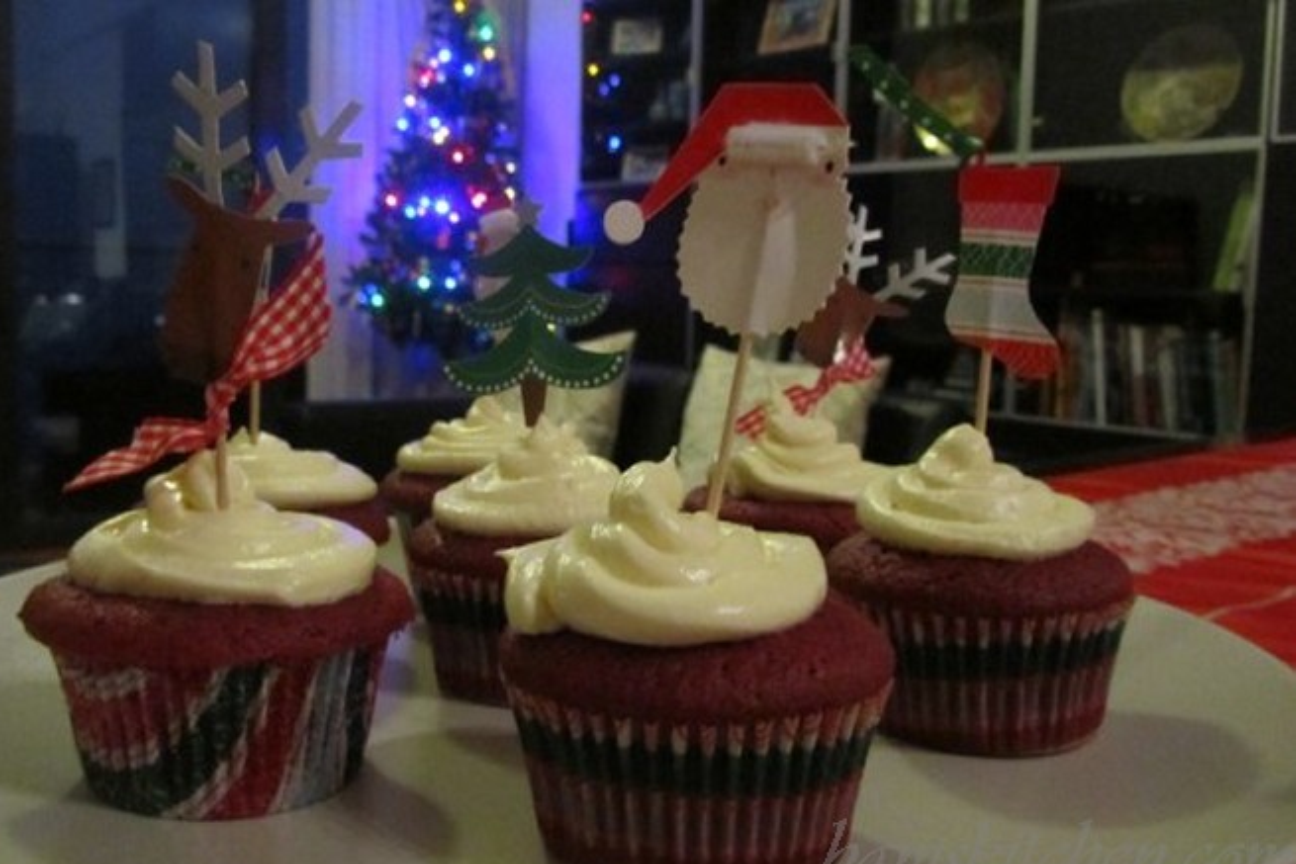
Operator: What's the biggest dimension of the red gingham ribbon bow at pixel x=250, y=364 in cm? Round it.
Robot: 6
Operator: what length is the swirl of white frosting at pixel x=661, y=572
I need it in cm. Round it.
Robot: 6
Operator: The swirl of white frosting at pixel x=661, y=572 is how far from the camera in cm? Round it.
Robot: 38
Operator: Say the depth of the reindeer cake topper at pixel x=232, y=279. I need it in cm. Round it.
Robot: 39
